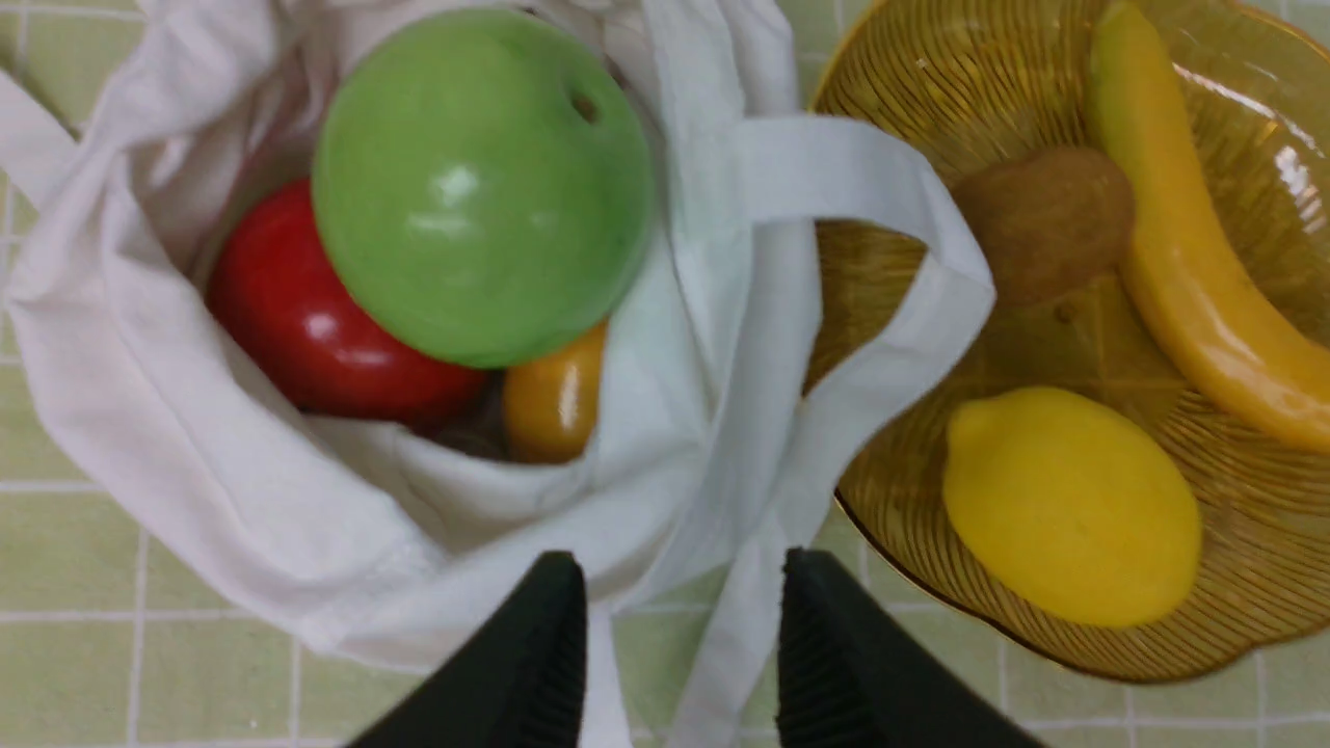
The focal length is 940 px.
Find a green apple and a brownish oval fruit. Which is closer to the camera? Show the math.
Green apple: pixel (486, 183), depth ≈ 20.1 cm
Brownish oval fruit: pixel (1045, 204), depth ≈ 30.7 cm
Compare the depths: 20.1 < 30.7
Answer: green apple
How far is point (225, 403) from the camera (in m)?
0.200
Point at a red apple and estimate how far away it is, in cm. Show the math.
Pixel: (344, 370)
Opposite edges: (239, 225), (427, 430)
Apparent size = sqrt((427 - 239)^2 + (430 - 225)^2) = 278 px
Physical size ≈ 7.2 cm
Depth = focal length * physical size / apparent size = 940 * 7.2 / 278 = 24.3 cm
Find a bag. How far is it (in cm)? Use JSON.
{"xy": [357, 531], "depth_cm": 20.2}
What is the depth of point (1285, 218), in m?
0.364
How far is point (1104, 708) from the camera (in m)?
0.335
